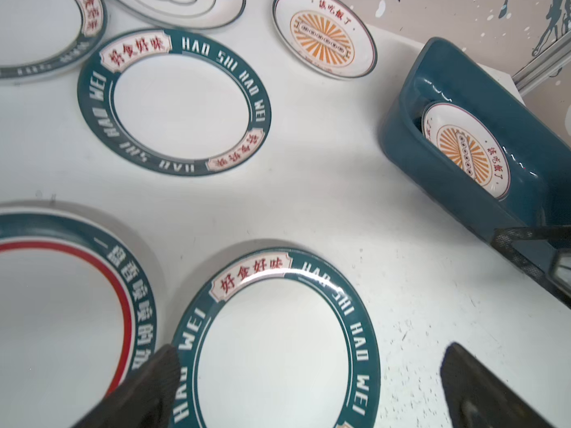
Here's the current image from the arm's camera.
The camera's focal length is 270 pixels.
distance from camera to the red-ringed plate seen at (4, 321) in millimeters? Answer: 207
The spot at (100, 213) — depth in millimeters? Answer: 248
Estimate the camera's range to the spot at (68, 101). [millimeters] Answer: 273
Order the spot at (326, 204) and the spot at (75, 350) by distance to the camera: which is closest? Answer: spot at (75, 350)
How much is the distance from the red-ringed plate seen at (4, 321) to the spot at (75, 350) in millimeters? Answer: 48
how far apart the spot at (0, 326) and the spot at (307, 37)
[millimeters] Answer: 446
